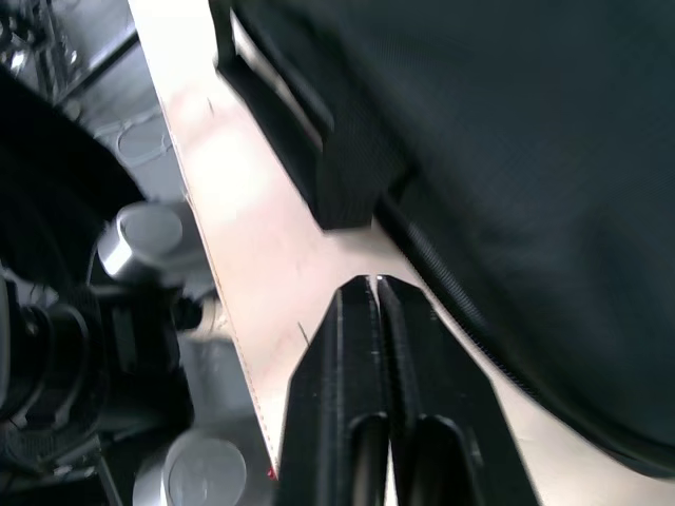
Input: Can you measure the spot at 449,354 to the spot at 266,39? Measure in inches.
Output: Roughly 6.6 inches.
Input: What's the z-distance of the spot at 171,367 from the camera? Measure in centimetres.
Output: That's 35.3 centimetres.
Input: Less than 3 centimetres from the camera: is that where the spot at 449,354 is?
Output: Nope
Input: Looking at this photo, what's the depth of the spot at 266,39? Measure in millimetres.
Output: Somewhere near 185 millimetres.
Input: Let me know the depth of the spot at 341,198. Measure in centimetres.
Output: Around 14.5 centimetres.
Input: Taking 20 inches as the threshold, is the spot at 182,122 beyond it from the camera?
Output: Nope
